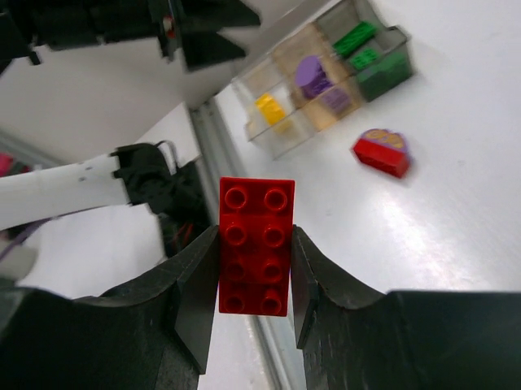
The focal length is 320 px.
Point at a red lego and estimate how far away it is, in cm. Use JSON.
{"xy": [256, 213], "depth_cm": 13.6}
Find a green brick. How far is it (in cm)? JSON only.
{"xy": [364, 32], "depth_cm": 50.0}
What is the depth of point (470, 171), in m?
0.340
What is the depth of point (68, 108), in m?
0.650
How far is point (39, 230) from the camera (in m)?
0.853
